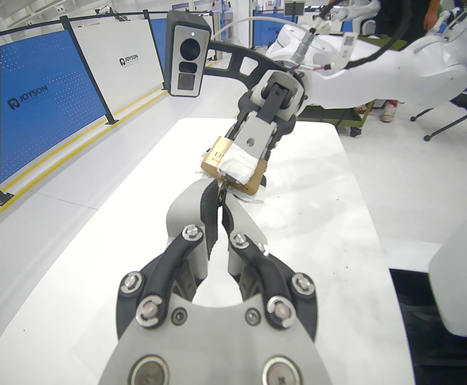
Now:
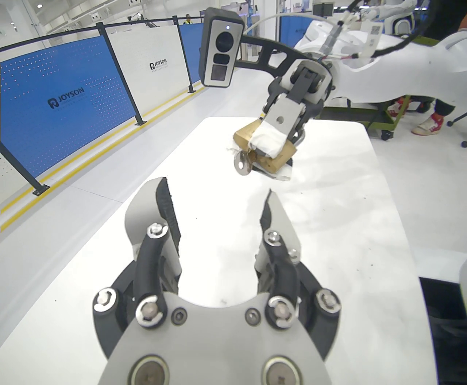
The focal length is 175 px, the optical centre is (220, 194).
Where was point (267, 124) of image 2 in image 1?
[237, 147]
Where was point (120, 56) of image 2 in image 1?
[86, 51]
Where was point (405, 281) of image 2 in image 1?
[378, 279]
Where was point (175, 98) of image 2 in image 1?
[149, 95]
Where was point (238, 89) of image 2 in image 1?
[212, 89]
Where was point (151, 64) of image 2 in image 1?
[121, 59]
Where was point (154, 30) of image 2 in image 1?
[124, 24]
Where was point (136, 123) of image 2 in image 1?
[107, 122]
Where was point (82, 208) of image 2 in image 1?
[51, 217]
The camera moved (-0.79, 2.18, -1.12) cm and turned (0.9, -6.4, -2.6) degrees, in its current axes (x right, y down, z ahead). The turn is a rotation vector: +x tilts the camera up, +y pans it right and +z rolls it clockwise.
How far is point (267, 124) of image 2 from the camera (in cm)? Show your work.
Same point in image 1: (237, 147)
Lens distortion: small
Corrected for the turn = (237, 147) rotated by (-0.9, 6.4, 2.6) degrees = (259, 150)
Parallax in y = 150 - 124 = 26 px
Pixels from centre = 150 - 194 = -44 px
Depth = (focal length * move down - pixels from centre * move ahead) / parallax = (175 * 2.18 - (-44) * (-1.12)) / 26 = (381.5 - 49.28) / 26 = 332.22 / 26 = 12.8 cm
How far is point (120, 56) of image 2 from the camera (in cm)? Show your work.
Same point in image 1: (86, 51)
Lens distortion: too large to triangulate
Depth by eye: about 195.5 cm
